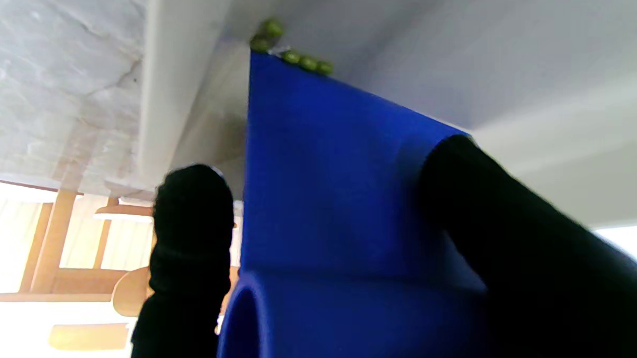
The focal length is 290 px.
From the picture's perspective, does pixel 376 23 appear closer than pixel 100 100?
Yes

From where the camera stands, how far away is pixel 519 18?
0.085m

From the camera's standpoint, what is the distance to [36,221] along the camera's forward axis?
0.274m

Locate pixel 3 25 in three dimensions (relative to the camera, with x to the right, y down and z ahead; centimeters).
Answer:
(-10.8, -5.3, 9.3)

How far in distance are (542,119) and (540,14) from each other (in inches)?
2.59

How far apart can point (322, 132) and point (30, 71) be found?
13.1 centimetres

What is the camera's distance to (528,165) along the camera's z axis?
175mm

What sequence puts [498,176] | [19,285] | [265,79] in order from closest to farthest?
[498,176], [265,79], [19,285]

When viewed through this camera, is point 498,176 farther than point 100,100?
No

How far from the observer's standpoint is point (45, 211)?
11.08 inches

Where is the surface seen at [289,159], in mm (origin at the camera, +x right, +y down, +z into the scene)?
(-7, -5, 70)

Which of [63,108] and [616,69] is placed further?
[63,108]

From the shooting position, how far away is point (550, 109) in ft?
0.410

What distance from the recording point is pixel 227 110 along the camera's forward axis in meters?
0.124

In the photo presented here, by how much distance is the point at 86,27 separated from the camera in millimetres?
94

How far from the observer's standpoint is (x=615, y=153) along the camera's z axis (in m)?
0.148

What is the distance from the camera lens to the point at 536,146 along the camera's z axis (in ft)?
0.511

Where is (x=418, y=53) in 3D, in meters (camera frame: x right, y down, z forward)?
(0.033, -0.042, 0.097)

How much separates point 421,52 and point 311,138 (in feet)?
0.168

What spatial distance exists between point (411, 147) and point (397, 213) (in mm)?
36

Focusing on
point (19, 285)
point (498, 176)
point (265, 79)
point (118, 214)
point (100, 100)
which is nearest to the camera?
point (498, 176)

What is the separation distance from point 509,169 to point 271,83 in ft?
0.546

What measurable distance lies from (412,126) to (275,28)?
0.204ft
